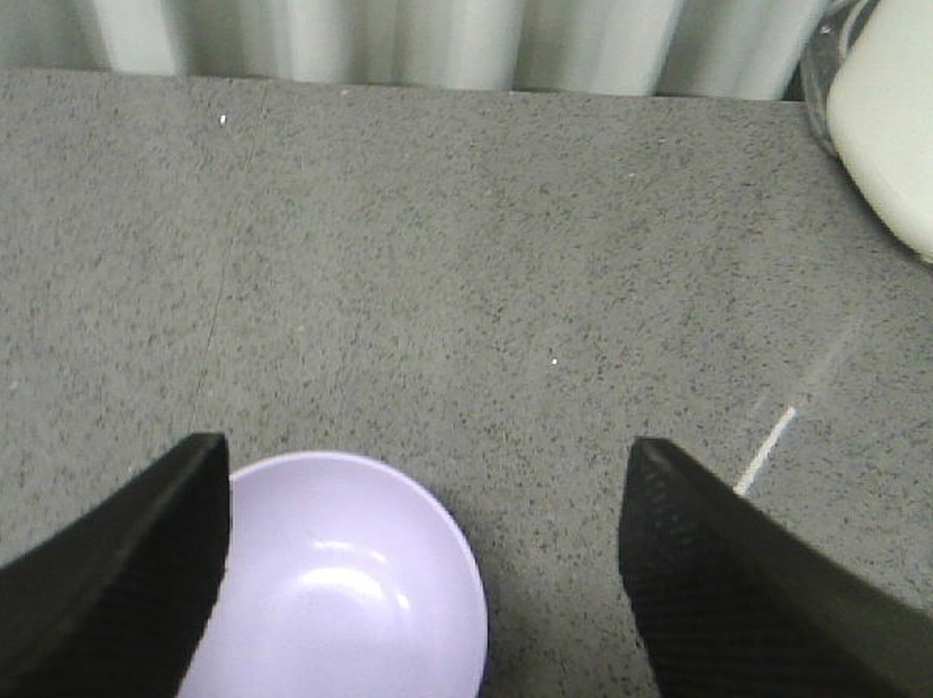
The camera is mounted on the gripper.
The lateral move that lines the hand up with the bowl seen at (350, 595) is 3 centimeters left.
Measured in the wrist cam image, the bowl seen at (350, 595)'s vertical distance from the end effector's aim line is 17 centimeters down.
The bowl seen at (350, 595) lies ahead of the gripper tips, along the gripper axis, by 17 centimeters.
